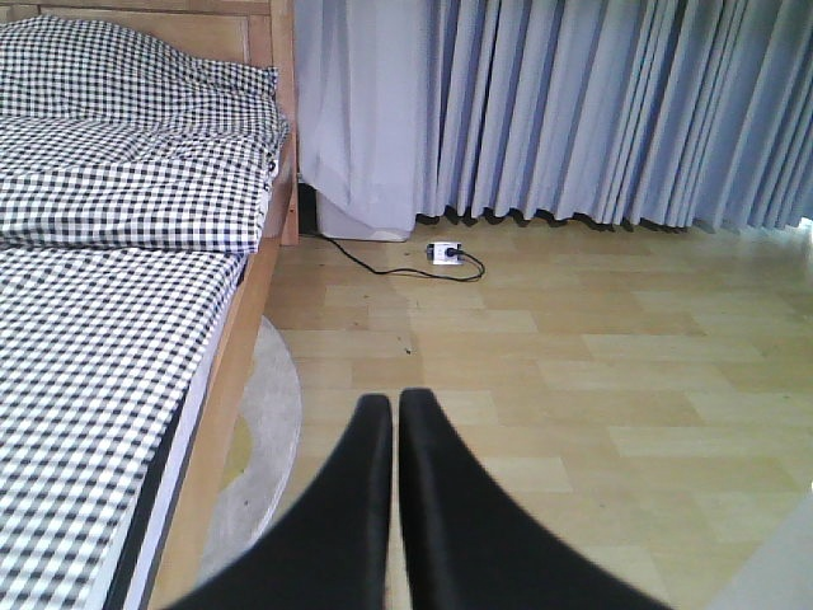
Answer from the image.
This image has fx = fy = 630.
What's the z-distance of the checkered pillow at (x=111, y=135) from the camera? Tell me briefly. The depth of the checkered pillow at (x=111, y=135) is 1.340 meters.
